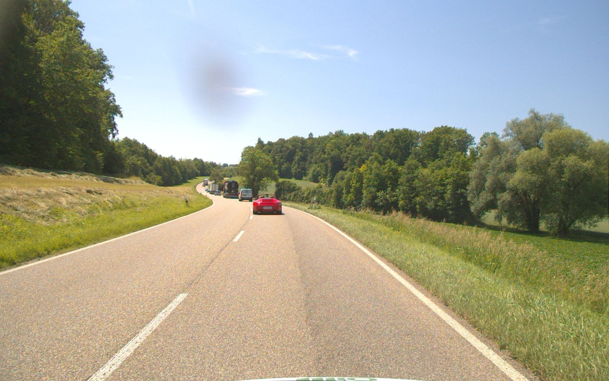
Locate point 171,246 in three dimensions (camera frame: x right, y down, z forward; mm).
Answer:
(-3791, 1536, 14058)

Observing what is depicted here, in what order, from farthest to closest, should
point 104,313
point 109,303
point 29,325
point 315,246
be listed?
1. point 315,246
2. point 109,303
3. point 104,313
4. point 29,325

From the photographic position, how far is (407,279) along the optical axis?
8.92 m

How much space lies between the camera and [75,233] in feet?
50.7

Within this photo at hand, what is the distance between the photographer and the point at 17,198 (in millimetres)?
18388

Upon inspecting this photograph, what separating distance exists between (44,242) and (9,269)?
2985 mm

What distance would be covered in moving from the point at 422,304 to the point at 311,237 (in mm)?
9944

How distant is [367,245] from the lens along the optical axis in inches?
568

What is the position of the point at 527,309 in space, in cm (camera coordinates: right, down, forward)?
(247, 132, 580)

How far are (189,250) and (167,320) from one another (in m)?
7.14

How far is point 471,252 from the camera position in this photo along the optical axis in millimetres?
15196

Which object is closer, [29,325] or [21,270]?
[29,325]

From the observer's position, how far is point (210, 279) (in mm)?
8696

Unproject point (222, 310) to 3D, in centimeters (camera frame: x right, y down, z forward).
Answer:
(-112, 151, 659)

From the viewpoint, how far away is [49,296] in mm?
7308

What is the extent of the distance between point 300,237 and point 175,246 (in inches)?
166

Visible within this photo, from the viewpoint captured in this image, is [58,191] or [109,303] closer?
[109,303]

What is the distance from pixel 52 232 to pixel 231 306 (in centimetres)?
1201

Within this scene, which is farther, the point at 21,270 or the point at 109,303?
the point at 21,270

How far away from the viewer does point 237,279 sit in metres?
8.74

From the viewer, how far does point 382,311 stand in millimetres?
6518

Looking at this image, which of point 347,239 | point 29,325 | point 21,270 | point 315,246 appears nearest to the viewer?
point 29,325

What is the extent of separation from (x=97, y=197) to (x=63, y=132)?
23.5 metres
